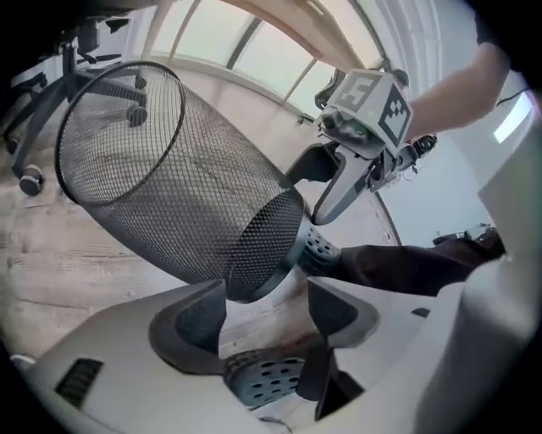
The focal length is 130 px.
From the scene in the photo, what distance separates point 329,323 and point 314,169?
0.20 m

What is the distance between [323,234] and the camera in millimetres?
484

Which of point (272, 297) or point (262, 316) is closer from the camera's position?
point (262, 316)

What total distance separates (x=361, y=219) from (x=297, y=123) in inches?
44.69

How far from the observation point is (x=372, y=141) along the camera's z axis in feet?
0.32

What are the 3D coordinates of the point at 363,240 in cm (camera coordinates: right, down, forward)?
(65.0, 15.7, 74.8)

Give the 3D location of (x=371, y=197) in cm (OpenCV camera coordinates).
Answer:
(171.4, -32.6, 178.0)

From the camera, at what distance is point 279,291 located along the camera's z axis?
0.922ft

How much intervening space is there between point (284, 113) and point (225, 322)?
5.149ft

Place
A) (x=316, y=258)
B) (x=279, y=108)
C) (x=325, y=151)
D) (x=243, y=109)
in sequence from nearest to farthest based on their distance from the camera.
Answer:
(x=325, y=151)
(x=316, y=258)
(x=243, y=109)
(x=279, y=108)

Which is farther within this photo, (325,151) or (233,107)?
(233,107)

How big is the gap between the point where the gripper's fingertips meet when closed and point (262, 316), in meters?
0.20

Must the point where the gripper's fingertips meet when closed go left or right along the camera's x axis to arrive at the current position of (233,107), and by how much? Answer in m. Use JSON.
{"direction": "left", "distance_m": 0.211}

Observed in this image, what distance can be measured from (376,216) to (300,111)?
1692 mm

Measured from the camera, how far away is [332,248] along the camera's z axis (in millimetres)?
324

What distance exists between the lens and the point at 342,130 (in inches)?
4.78

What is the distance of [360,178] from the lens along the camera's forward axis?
112mm

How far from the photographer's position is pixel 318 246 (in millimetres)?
317

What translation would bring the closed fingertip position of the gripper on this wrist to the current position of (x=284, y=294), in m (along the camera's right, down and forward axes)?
(0.032, 0.137, 0.175)

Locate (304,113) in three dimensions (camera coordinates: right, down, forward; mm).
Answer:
(474, -1386, 1380)

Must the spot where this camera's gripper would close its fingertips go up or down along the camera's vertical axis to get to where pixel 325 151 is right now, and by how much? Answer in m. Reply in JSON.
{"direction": "up", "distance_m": 0.151}

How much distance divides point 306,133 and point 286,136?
1.786 feet

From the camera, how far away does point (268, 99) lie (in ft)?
3.52

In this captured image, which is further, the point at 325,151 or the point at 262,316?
the point at 262,316

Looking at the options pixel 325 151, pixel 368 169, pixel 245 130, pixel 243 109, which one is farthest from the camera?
pixel 243 109

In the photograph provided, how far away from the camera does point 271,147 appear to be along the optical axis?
0.57 meters

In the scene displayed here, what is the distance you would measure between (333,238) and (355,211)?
21.52 inches
